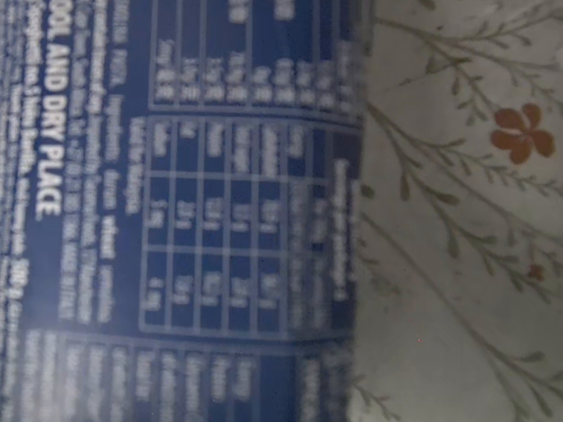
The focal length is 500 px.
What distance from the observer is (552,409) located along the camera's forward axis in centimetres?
15.0

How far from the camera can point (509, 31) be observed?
0.452 ft

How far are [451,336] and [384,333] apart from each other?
16 millimetres

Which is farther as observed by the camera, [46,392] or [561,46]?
[561,46]

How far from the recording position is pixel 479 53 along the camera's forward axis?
138mm

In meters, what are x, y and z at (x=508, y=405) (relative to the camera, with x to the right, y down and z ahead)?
(0.053, 0.044, 0.149)

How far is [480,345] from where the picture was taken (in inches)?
5.77

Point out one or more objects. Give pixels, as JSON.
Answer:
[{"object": "narrow dark-blue box", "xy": [174, 91]}]

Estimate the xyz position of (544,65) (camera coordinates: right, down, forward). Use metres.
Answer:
(0.062, -0.035, 0.139)

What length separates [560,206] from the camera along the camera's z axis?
14.4cm

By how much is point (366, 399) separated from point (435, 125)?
2.69 inches

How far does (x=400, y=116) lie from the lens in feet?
0.452

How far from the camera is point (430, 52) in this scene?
0.448 feet

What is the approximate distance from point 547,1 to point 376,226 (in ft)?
0.216

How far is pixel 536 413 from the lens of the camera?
150mm

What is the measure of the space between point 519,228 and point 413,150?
31mm
